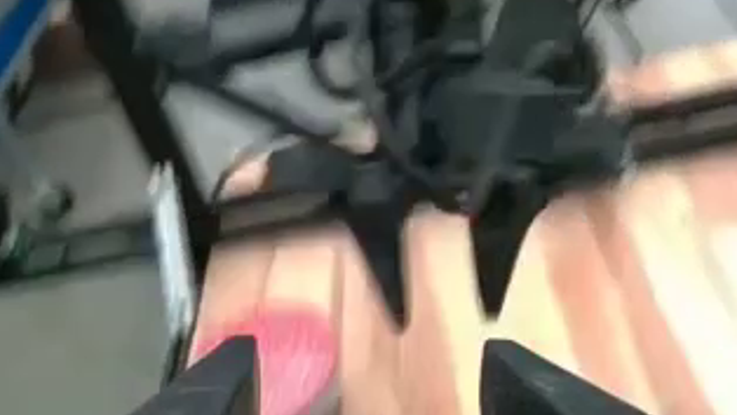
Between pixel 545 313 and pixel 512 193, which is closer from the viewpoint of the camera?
pixel 512 193

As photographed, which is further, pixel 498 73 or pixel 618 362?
pixel 618 362

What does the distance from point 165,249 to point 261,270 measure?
0.335 feet

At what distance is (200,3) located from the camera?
4.010 ft

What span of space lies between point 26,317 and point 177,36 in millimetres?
1700

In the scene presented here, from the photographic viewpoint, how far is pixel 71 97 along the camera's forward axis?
12.249 feet

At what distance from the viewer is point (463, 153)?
38.4 cm

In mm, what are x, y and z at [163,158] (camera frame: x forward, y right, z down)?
(747, -205, -48)

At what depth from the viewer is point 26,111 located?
3.712 meters

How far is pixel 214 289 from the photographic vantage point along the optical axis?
0.780 metres

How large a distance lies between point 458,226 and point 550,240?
3.69 inches

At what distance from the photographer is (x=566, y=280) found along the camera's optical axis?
663mm

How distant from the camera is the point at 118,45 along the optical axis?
26.56 inches

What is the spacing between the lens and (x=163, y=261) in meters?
0.753

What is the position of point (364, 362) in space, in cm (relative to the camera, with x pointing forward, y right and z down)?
(65.0, -0.4, 13.2)

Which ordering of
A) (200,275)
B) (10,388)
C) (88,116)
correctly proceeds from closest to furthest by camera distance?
(200,275) → (10,388) → (88,116)

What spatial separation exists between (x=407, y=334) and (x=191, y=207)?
0.278 metres

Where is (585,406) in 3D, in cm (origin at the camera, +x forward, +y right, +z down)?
(8.2, 2.3, 2.1)

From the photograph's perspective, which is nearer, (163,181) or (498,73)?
(498,73)

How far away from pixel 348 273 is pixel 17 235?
1.342 ft

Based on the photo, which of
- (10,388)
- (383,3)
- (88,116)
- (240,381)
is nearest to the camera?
(240,381)

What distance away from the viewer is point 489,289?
15.90 inches

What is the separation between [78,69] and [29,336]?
72.57 inches
